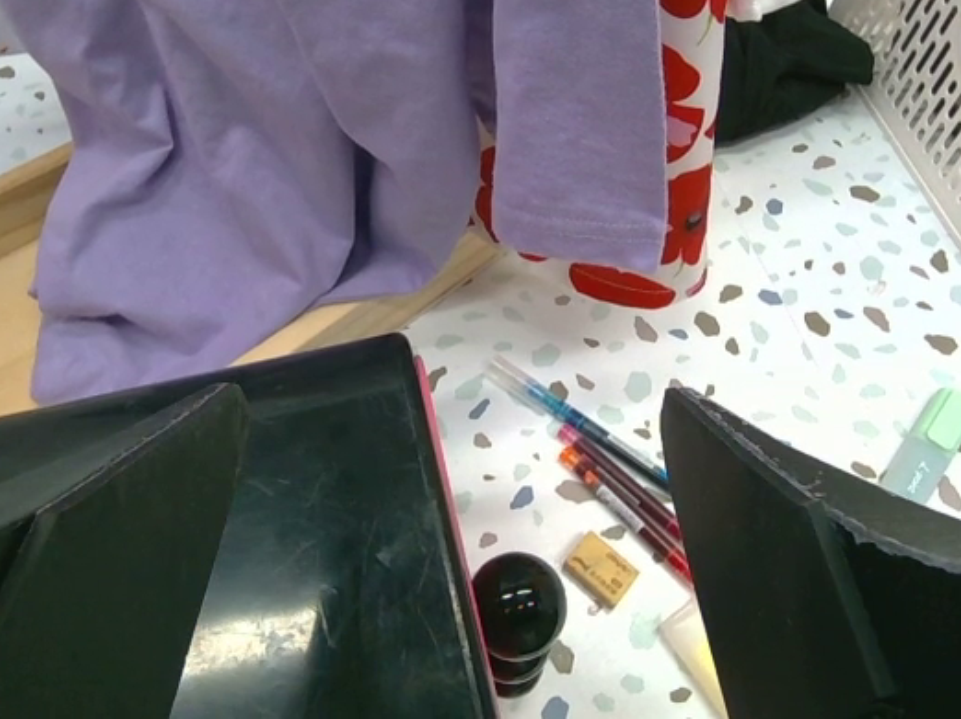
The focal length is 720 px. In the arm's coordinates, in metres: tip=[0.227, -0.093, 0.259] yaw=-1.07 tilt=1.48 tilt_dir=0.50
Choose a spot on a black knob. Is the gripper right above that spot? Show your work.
Black knob: pixel (520, 604)
Going straight down, the gripper lands at: (463, 512)
Gap right in the image ~ 0.016 m
Gap up in the image ~ -0.020 m
Image right, in the arm's axes = (cos(yaw), sin(yaw)) = (cos(-1.07), sin(-1.07)) = (0.480, -0.877)
Image up, in the arm's axes = (-sin(yaw), cos(yaw)) = (0.877, 0.480)
Move = gap right * image right + gap up * image up = 0.016 * (0.480, -0.877) + (-0.020) * (0.877, 0.480) = (-0.010, -0.024) m
Goal = tip + move = (0.227, -0.093) + (-0.010, -0.024) = (0.217, -0.117) m
Distance to move = sqrt((-0.010)**2 + (-0.024)**2) = 0.026 m
Lined up (within 0.02 m)? 0.026 >= 0.02, so no
